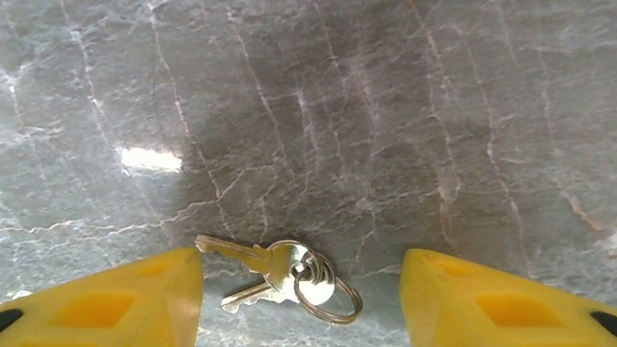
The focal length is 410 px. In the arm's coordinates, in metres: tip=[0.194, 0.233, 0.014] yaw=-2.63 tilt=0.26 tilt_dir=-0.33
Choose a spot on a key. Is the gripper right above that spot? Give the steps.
Key: at (237, 251)
Spot straight below the gripper: (304, 265)
Offset right in the picture ≈ -0.016 m
Offset up in the picture ≈ 0.003 m
Picture right, in the arm's axes = (cos(yaw), sin(yaw)) = (cos(-2.63), sin(-2.63)) = (-0.872, -0.490)
Picture up, in the arm's axes = (-sin(yaw), cos(yaw)) = (0.490, -0.872)
Move = offset right · picture right + offset up · picture up = -0.016 · (-0.872, -0.490) + 0.003 · (0.490, -0.872) = (0.015, 0.005) m
Goal = tip + move = (0.194, 0.233) + (0.015, 0.005) = (0.209, 0.238) m
Distance to move = √(0.015² + 0.005²) = 0.016 m
Lined up (within 0.02 m)? 0.016 < 0.02, so yes
